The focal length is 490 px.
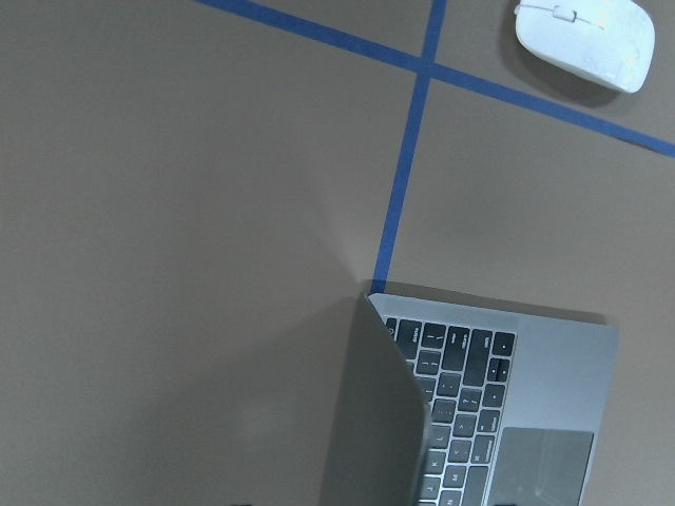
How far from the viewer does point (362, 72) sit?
312 millimetres

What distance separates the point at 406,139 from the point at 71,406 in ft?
0.857

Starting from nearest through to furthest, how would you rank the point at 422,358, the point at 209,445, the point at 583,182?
the point at 209,445 → the point at 422,358 → the point at 583,182

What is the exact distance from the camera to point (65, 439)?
0.925 ft

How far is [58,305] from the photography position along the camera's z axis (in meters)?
0.275

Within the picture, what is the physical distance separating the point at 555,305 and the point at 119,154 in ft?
1.028

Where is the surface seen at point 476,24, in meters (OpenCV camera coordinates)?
(0.094, -0.156, 0.330)

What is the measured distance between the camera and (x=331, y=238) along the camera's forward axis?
1.034 feet

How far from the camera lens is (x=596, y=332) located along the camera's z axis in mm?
374

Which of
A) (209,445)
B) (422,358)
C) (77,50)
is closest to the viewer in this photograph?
(77,50)

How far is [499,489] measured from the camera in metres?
0.354

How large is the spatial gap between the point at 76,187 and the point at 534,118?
30.1 cm

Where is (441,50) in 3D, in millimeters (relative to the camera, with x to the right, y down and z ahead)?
(69, -136, 325)

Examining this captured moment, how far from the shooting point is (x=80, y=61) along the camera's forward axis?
26.8 centimetres

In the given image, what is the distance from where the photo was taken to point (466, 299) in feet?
1.134

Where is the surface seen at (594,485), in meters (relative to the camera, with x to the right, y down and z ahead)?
(0.206, 0.185, 0.390)

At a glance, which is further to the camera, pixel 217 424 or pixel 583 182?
pixel 583 182

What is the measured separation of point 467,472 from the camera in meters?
0.346

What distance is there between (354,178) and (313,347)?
11.3 cm

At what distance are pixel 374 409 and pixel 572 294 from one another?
0.194 m

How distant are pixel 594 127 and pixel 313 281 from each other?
9.40 inches

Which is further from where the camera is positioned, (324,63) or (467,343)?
(467,343)

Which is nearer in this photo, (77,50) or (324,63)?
(77,50)
